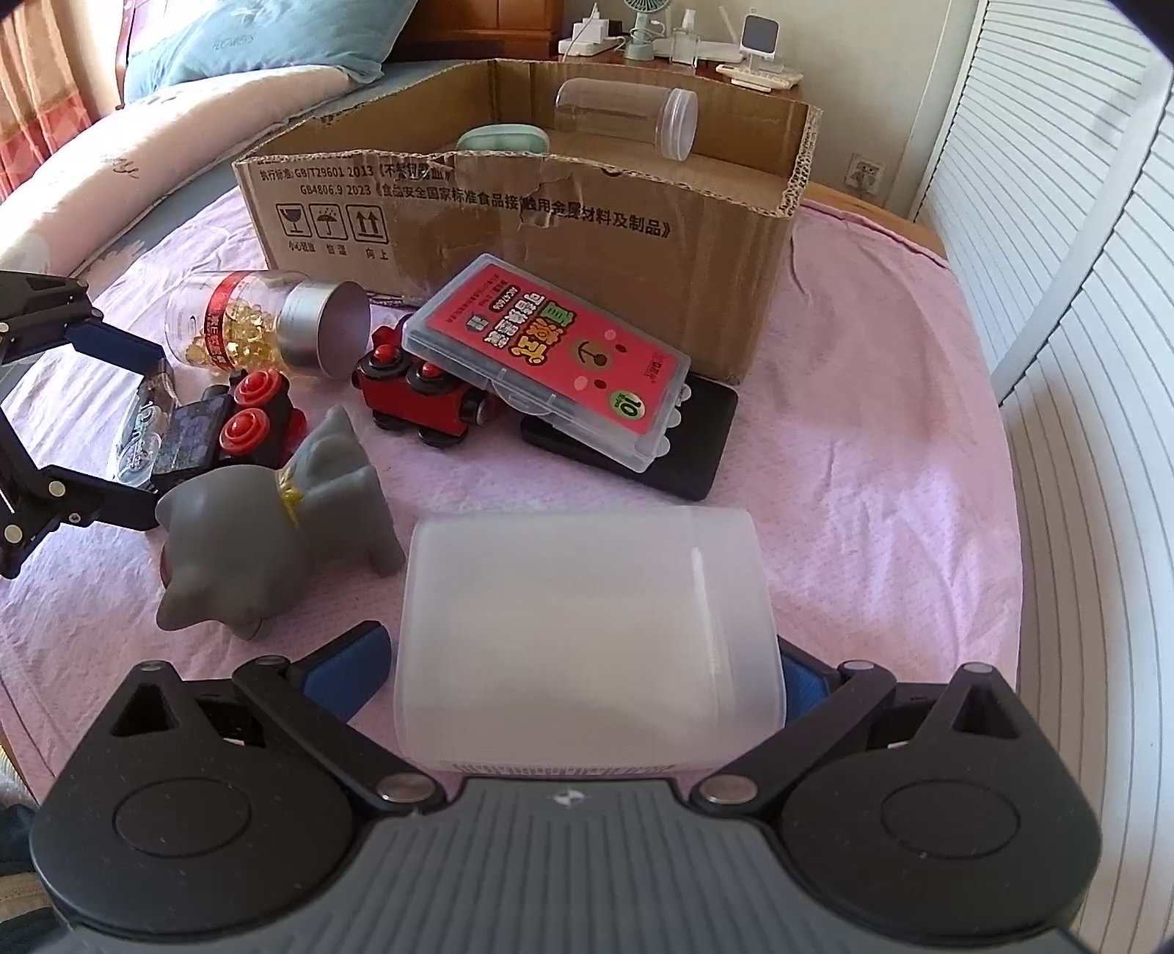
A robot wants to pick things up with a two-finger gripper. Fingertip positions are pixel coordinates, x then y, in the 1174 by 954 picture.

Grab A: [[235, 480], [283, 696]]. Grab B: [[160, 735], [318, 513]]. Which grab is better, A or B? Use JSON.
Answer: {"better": "A", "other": "finger_hits_object"}

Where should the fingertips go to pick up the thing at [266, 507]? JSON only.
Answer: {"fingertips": [[193, 660], [387, 462]]}

